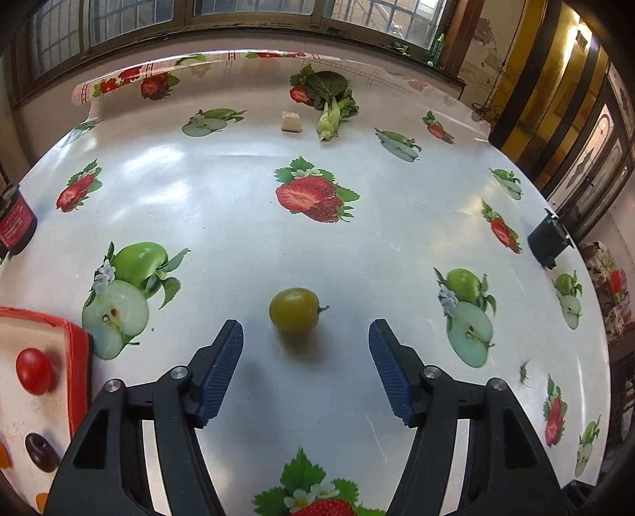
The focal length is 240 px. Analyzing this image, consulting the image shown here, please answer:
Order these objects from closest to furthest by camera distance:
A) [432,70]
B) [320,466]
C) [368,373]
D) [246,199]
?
1. [320,466]
2. [368,373]
3. [246,199]
4. [432,70]

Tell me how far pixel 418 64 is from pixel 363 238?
1151 millimetres

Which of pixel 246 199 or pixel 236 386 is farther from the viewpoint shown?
pixel 246 199

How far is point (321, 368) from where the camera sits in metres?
0.13

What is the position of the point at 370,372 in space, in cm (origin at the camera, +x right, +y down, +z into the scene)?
(3.9, 6.7, 13.2)

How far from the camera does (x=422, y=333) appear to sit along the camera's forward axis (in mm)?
151

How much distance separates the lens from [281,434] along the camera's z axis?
10.5 centimetres

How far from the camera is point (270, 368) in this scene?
126 mm

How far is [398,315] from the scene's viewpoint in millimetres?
156

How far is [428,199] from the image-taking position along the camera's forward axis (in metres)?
0.24

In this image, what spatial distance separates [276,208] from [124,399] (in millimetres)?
168

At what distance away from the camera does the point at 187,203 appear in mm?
183

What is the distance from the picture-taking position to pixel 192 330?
0.426 ft

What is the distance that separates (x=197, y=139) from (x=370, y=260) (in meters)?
0.23

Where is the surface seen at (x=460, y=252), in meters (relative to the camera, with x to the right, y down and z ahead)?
(0.152, -0.008, 0.204)

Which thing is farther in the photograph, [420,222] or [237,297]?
[420,222]

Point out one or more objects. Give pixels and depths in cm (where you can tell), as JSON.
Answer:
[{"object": "red tomato", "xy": [34, 370]}, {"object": "small beige cube", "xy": [292, 121], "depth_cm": 26.2}, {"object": "black cup", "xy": [550, 240]}, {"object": "bok choy", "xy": [331, 103], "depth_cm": 29.0}, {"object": "green grape-like fruit", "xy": [293, 310], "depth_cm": 12.4}, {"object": "dark jar", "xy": [16, 222]}]

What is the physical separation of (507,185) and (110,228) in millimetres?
593
